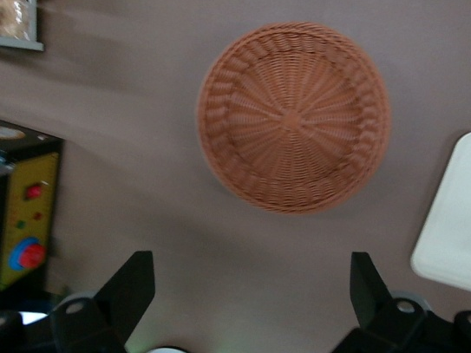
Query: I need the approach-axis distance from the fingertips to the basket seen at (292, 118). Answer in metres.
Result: approx. 0.399 metres
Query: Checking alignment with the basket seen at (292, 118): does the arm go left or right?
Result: right
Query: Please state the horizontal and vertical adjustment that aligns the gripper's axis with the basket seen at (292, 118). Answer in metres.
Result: 0.035 metres right / 0.037 metres up
